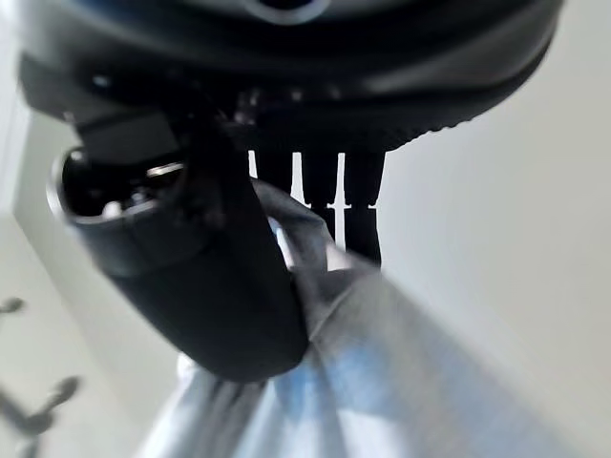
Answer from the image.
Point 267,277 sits 0.073 m from the camera.
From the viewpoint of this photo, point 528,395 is 0.354 m away.
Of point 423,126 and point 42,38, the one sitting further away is point 423,126.
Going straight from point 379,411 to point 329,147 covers 0.076 m.
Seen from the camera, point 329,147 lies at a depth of 0.087 m.
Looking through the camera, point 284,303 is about 0.079 m away.
